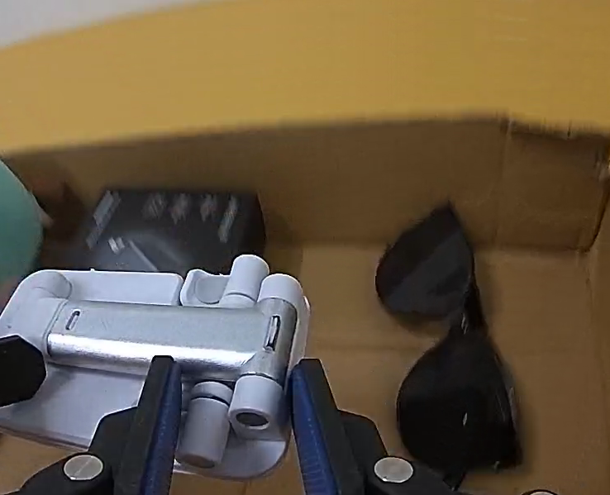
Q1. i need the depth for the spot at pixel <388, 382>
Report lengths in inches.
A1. 8.9 in

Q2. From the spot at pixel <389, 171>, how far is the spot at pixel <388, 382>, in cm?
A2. 10.1 cm

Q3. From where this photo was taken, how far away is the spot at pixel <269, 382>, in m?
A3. 0.113 m

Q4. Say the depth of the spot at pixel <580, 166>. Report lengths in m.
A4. 0.222 m

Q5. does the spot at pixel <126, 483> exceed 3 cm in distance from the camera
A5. yes

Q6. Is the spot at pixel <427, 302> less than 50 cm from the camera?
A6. yes

